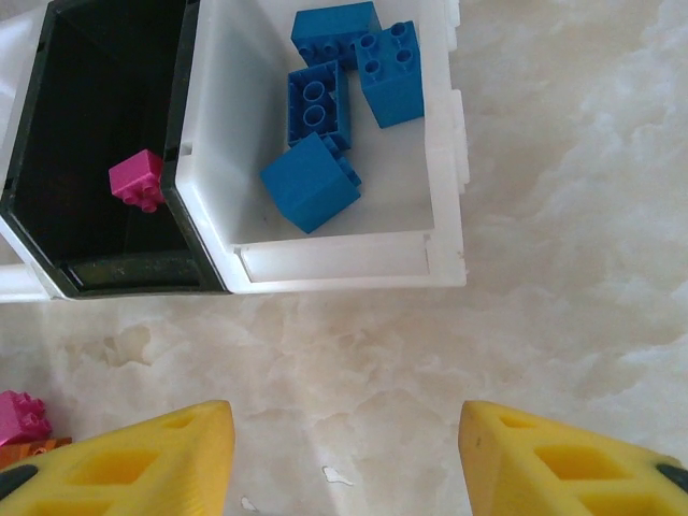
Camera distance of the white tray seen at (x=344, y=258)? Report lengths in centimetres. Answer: 19.3 cm
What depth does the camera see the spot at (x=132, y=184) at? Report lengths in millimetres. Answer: 262 mm
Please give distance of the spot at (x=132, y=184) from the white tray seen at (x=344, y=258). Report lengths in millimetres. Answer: 156 mm
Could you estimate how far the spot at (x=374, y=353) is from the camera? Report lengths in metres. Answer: 0.220 m
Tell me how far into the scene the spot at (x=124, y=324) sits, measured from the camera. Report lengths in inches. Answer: 11.1 in
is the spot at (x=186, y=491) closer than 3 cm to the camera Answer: no
